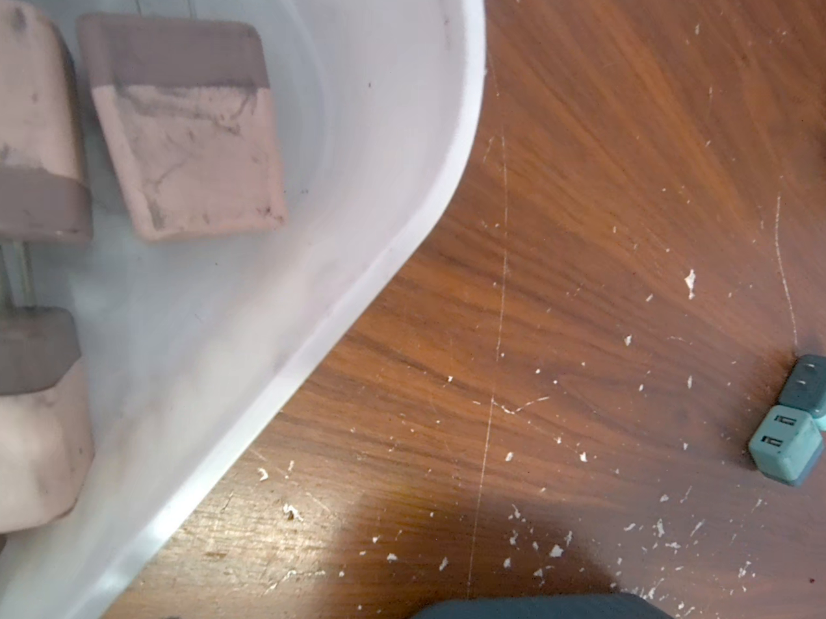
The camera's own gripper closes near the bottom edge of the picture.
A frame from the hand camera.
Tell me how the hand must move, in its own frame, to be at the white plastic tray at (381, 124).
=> Left: 0.2 in, up: 3.6 in, forward: 3.2 in
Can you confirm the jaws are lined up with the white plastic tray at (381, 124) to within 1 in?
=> No
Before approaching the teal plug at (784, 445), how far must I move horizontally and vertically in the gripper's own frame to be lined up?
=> Right: 11.0 in, down: 3.9 in
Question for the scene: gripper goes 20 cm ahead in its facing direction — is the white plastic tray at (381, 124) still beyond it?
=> No
